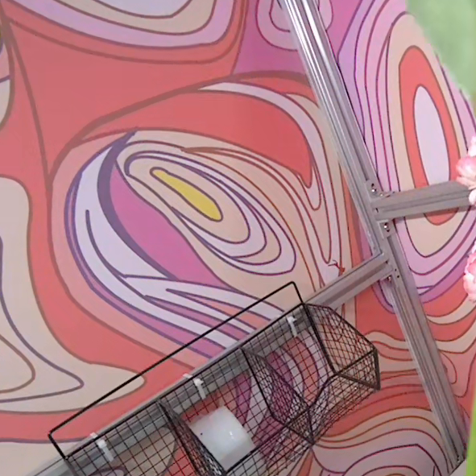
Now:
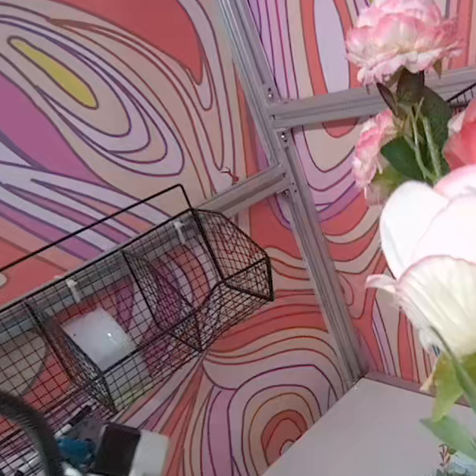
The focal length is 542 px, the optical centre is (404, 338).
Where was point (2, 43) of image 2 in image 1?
[146, 174]
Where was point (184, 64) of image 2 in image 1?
[295, 170]
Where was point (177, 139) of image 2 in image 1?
[290, 240]
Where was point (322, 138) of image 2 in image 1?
[423, 226]
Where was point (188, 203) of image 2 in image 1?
[299, 298]
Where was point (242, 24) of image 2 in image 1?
[347, 129]
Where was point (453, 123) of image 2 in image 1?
out of view
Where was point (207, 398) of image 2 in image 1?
out of view
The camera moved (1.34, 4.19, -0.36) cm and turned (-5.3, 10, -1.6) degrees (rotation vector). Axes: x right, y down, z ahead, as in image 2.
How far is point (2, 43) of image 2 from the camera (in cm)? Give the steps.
In image 1: (146, 174)
Lens distortion: small, but non-square pixels can throw off triangulation
Estimated depth ~ 59.6 cm
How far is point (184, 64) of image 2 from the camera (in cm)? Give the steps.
In image 1: (295, 170)
Lens distortion: small, but non-square pixels can throw off triangulation
Estimated depth ~ 74.7 cm
